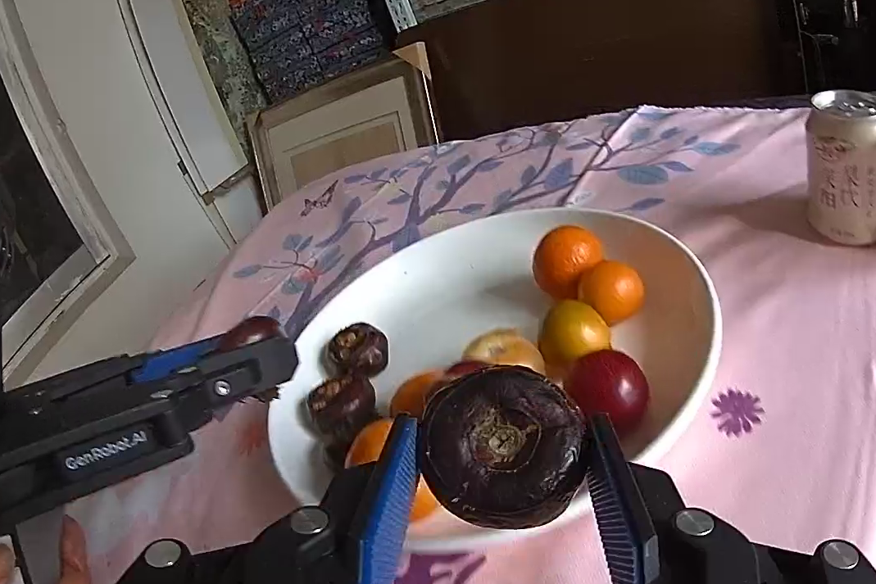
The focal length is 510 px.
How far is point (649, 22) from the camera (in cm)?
93.0
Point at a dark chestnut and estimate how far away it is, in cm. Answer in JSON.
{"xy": [502, 459], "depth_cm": 11.4}
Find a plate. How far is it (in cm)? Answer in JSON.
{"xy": [461, 282], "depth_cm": 36.2}
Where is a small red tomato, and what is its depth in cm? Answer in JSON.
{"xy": [603, 382], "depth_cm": 20.7}
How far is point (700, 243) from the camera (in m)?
0.33
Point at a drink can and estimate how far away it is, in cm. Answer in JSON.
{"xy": [849, 127], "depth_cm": 23.2}
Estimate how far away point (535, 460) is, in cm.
11.1
